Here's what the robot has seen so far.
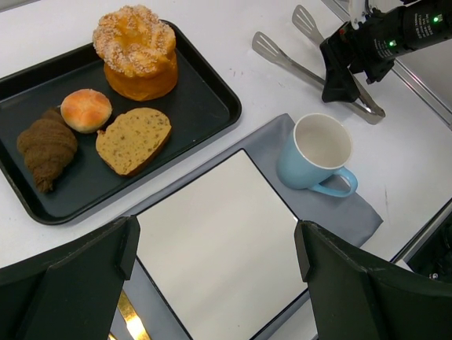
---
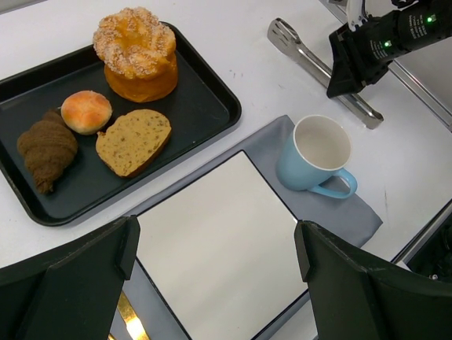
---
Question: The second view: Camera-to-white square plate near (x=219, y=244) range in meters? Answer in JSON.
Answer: {"value_m": 0.416}

